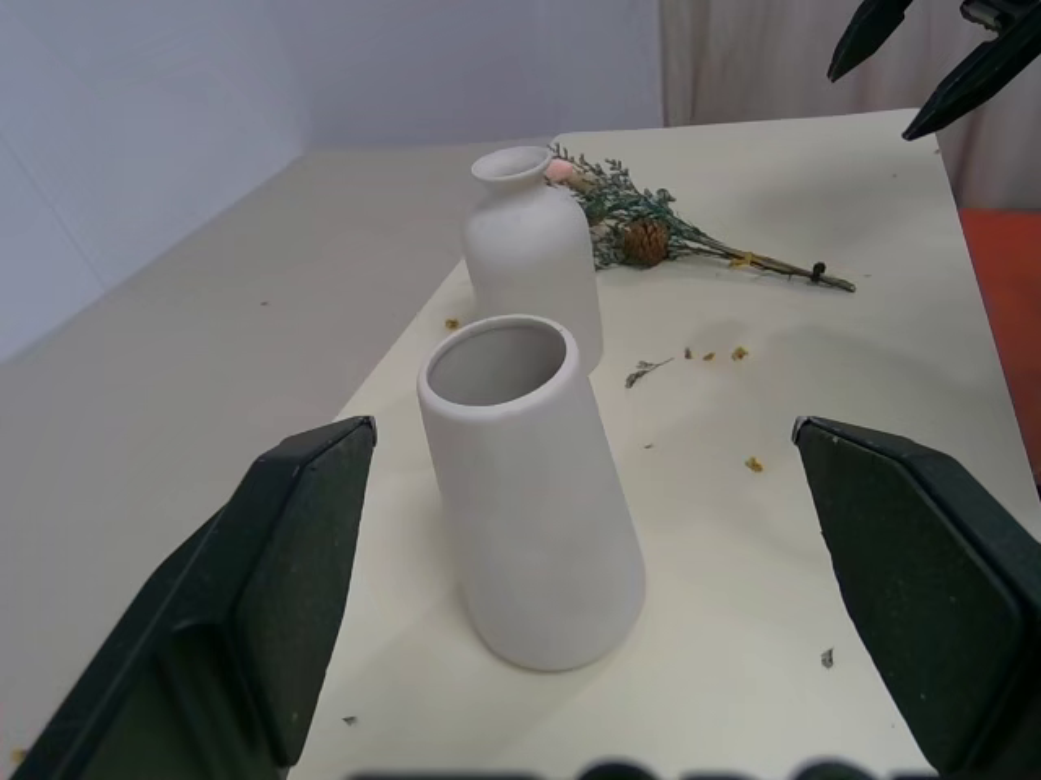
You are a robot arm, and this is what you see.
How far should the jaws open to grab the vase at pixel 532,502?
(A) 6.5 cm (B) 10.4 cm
A
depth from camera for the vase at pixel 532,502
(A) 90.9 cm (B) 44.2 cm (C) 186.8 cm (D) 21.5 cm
D
